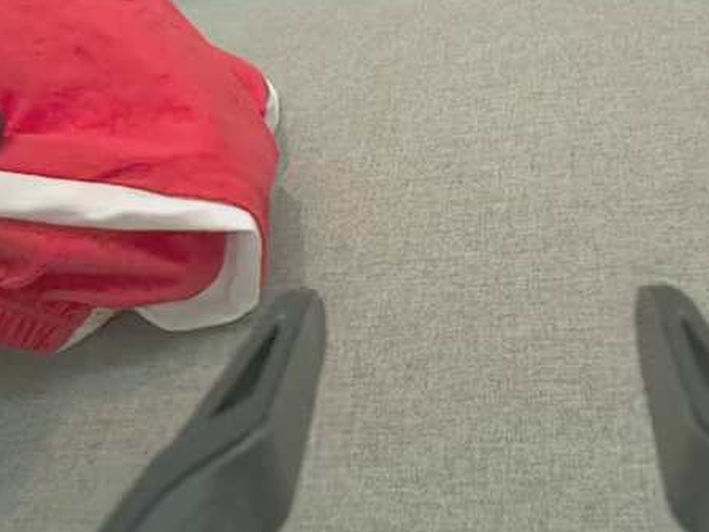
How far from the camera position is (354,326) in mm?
254

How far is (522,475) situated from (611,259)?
7.9cm

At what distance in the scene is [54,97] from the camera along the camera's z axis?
252 mm

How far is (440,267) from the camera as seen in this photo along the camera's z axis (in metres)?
0.262

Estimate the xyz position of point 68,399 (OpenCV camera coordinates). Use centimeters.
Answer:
(-9.2, 4.3, 26.8)

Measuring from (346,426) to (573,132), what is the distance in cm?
14.5

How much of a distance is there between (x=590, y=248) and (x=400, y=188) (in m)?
0.079

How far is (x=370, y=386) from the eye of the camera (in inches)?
9.34

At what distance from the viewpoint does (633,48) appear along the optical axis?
328mm

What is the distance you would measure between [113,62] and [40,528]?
14.0 centimetres

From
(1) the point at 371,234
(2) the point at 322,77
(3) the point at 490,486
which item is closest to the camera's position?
(3) the point at 490,486

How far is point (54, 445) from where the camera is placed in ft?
0.843

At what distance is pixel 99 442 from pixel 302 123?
0.525ft

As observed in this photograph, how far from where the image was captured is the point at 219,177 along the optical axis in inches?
9.32

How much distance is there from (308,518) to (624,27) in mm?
259

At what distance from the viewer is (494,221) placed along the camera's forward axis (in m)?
0.270

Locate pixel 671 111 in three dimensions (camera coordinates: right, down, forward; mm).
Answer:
(122, -59, 288)

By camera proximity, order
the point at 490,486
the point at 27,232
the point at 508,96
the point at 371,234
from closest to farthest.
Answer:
the point at 490,486, the point at 27,232, the point at 371,234, the point at 508,96

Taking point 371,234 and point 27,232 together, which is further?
point 371,234

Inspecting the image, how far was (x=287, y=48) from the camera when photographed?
412 mm

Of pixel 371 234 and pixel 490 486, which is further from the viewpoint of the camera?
pixel 371 234

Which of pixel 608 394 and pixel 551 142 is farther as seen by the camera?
pixel 551 142

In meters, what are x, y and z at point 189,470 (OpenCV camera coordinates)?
(-0.016, 0.020, 0.081)
